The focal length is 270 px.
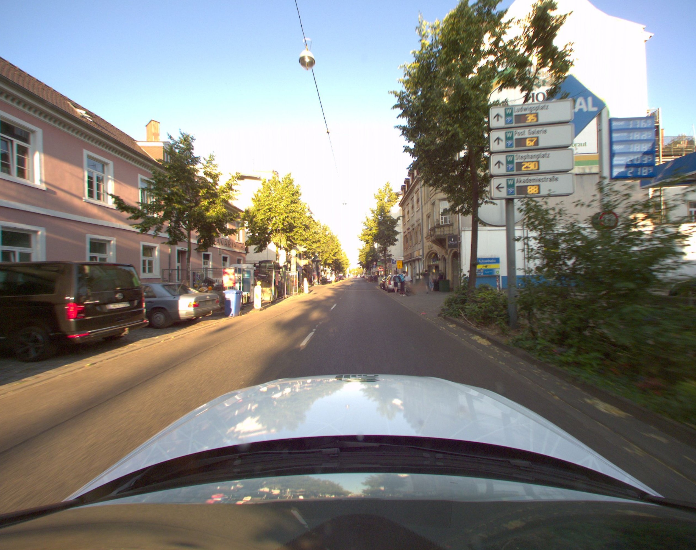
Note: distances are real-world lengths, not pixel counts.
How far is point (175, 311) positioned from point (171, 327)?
0.54m

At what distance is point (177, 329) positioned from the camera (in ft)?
27.2

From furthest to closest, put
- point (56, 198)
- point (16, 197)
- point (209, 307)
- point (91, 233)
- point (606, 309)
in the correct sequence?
point (91, 233) → point (56, 198) → point (16, 197) → point (209, 307) → point (606, 309)

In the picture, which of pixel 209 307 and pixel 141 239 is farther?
pixel 141 239

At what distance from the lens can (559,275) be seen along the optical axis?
4.38 meters

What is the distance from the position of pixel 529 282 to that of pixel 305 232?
73.4 feet

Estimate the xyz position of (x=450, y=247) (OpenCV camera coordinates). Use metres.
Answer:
(7.23, -1.90, 18.56)

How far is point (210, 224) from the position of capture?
12394mm

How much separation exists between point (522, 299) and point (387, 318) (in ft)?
16.1

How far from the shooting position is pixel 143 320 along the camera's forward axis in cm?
681

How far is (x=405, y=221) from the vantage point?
3814 cm

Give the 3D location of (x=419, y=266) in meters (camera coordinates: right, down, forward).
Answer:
(8.57, -1.01, 31.60)

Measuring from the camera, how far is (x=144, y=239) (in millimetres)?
15657

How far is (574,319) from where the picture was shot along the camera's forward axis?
3913 millimetres

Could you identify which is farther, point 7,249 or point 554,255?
point 7,249

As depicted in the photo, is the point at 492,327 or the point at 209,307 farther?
the point at 209,307

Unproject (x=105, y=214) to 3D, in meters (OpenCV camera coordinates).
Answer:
(-11.93, -2.94, 13.36)

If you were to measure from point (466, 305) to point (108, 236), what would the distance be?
16.6m

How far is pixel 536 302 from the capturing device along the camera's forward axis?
4.62 meters

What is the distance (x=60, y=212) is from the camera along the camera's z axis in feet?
37.1

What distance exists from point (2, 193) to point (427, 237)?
26.0 meters

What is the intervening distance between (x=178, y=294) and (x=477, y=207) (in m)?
11.3

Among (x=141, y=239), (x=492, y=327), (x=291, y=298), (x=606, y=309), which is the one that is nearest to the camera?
(x=606, y=309)
